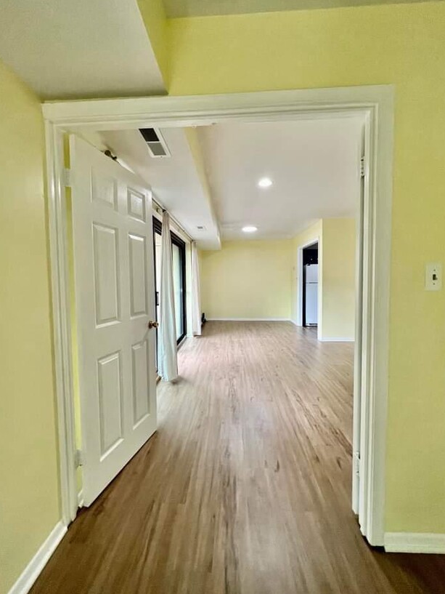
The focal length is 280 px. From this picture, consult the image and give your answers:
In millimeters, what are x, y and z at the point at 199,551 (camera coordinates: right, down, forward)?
(-109, 1176, 1305)

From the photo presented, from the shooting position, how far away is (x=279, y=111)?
123 cm

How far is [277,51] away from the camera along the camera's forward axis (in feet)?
4.00

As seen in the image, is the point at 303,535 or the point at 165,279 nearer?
the point at 303,535

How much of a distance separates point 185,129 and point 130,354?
1.51m

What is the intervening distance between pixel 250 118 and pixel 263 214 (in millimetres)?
4025

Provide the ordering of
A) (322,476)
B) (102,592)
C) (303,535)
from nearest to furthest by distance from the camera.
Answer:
1. (102,592)
2. (303,535)
3. (322,476)

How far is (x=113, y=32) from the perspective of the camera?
93cm

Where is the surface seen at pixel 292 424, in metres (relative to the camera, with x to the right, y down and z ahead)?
(0.62, 1.11, 2.47)

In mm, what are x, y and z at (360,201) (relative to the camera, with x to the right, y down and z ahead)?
(680, -472, 1370)

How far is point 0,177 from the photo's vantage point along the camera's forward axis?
1.04 m

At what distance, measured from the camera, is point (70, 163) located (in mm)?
1402

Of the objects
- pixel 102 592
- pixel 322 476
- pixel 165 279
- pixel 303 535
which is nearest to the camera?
pixel 102 592

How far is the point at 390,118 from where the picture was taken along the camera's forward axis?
1.21m

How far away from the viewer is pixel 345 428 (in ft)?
7.82

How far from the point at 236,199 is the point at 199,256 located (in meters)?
4.12

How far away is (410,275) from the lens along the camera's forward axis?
127 cm

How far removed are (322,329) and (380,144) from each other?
196 inches

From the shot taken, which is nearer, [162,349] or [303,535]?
[303,535]

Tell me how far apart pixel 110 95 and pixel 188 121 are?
380 millimetres

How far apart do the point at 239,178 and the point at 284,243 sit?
5.42 m

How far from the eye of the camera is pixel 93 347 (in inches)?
60.7

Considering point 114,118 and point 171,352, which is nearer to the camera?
point 114,118
